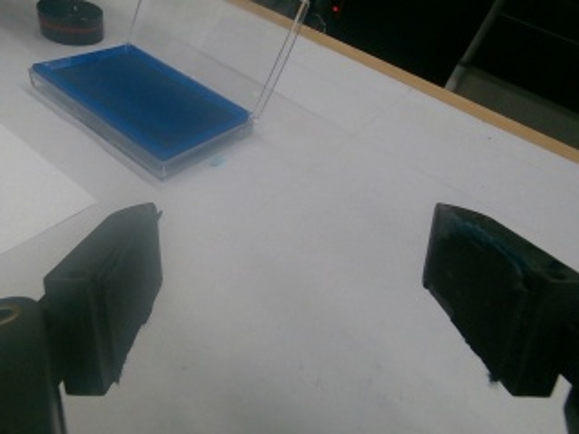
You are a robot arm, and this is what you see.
Prompt: Does the spot at (493, 342) fall at a range of less than 10 centimeters from the camera? Return a boolean.
Response: true

Prompt: Which one is closer up, the spot at (527, 384) or the spot at (69, 33)? Reply in plain English.
Response: Looking at the spot at (527, 384) and the spot at (69, 33), the camera sits closer to the spot at (527, 384).

Prompt: what is distance between the spot at (286, 320) and the spot at (78, 183)
Reply in plain English.
Response: The estimated distance from the spot at (78, 183) to the spot at (286, 320) is 13.7 centimeters.

Prompt: Looking at this photo, what's the depth of the spot at (78, 183)? Reply in plain English.
Response: Looking through the camera, the spot at (78, 183) is about 21.1 centimeters away.

Prompt: How far away from the viewer does the spot at (411, 407) sit? Reply in plain English.
Response: Seen from the camera, the spot at (411, 407) lies at a depth of 16.8 centimeters.

Prompt: What's the depth to the spot at (257, 310)? Reply in plain English.
Response: The spot at (257, 310) lies at roughly 18.3 centimeters from the camera.

Prompt: Distance, the spot at (411, 407) to the spot at (527, 384)? Reply in plain English.
Response: The spot at (411, 407) and the spot at (527, 384) sit about 10.6 centimeters from each other.

